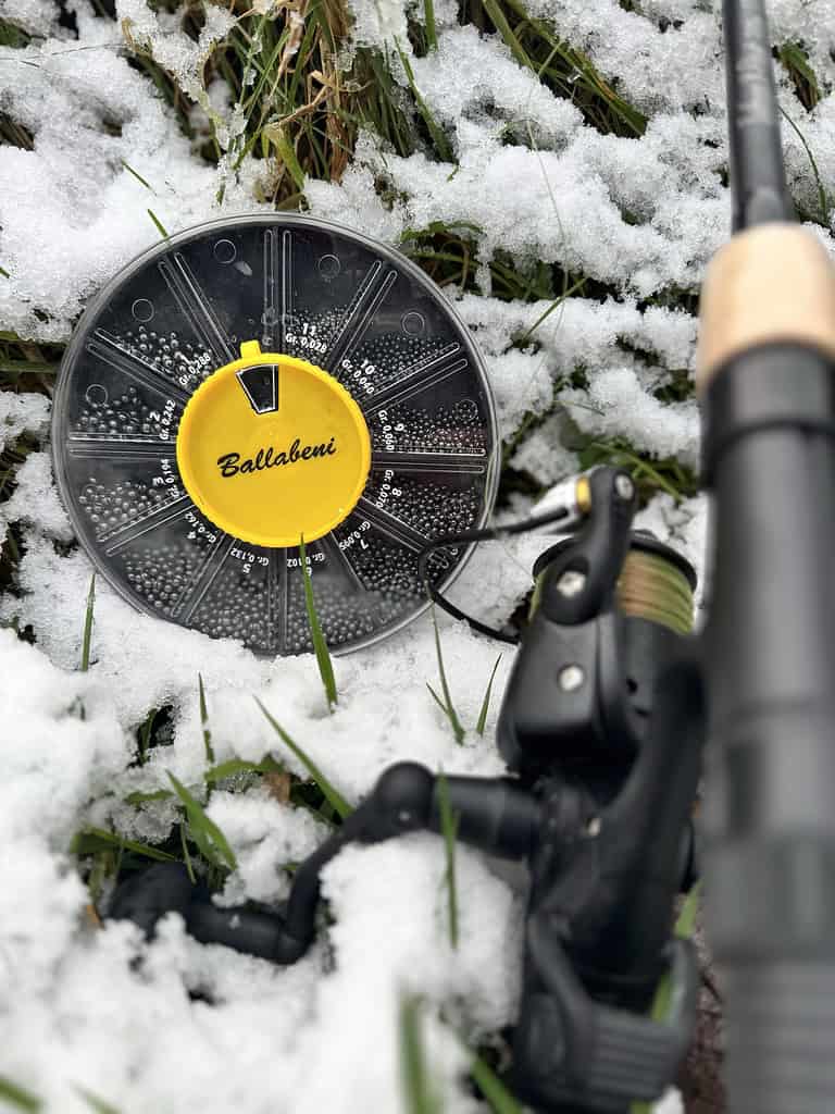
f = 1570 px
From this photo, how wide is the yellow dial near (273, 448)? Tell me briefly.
Around 1.8 in, I'd say.
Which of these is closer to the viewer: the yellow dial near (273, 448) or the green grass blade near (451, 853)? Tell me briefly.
The green grass blade is closest.
